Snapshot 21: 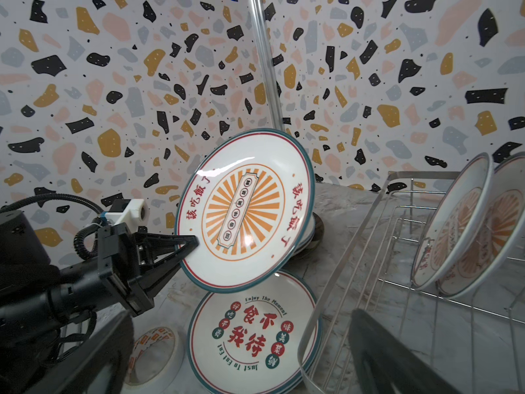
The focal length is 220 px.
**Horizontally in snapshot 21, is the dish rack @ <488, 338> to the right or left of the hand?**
right

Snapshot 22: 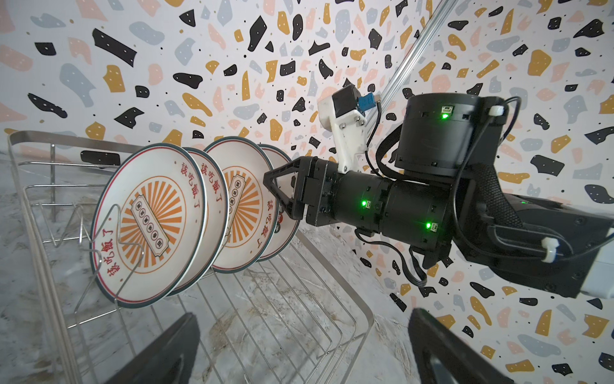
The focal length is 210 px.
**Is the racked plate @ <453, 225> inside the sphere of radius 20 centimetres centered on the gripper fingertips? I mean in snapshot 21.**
no

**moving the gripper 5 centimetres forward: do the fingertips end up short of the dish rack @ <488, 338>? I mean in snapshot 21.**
yes

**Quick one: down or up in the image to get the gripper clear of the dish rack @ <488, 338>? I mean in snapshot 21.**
up

